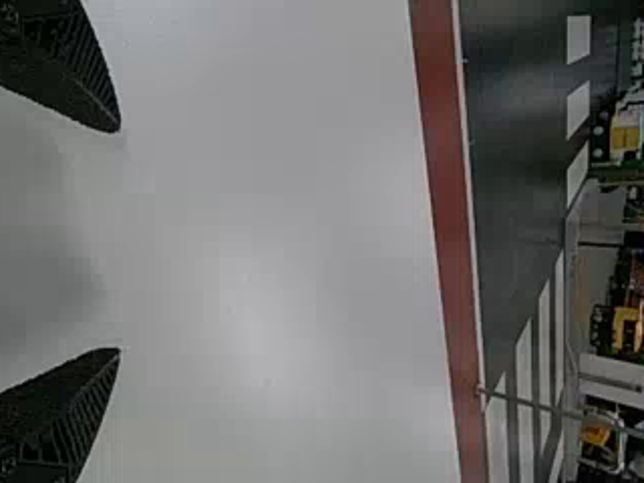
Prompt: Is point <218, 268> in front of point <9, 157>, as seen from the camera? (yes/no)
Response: no

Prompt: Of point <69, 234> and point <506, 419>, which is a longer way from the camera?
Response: point <506, 419>

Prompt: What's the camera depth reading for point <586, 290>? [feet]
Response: 23.6 ft

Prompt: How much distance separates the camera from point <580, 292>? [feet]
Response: 22.0 ft

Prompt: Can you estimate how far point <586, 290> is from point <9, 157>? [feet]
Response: 27.2 ft

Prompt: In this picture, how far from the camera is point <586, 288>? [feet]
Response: 23.6 ft

